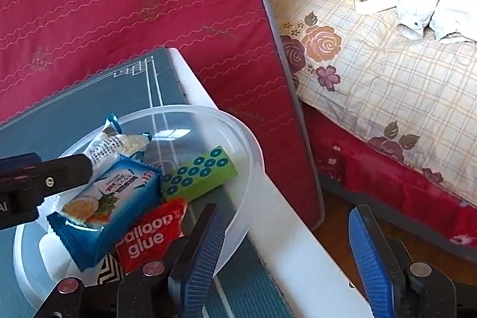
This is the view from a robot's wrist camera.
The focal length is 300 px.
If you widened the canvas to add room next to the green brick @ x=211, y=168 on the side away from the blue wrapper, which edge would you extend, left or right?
Right
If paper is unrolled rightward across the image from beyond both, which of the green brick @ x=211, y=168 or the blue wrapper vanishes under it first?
The blue wrapper
